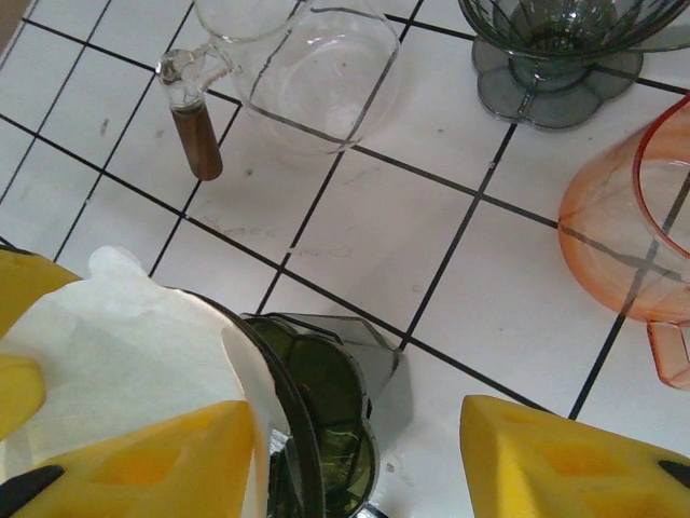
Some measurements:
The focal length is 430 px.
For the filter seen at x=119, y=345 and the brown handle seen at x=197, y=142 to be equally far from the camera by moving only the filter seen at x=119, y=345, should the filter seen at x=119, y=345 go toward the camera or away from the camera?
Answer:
Away from the camera.
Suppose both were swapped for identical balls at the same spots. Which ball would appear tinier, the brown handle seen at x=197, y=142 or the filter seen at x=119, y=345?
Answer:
The brown handle.
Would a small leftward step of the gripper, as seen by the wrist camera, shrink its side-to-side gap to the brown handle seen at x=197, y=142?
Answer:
Yes.
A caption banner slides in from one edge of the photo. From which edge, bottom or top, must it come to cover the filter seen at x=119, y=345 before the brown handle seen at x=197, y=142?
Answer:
Bottom.
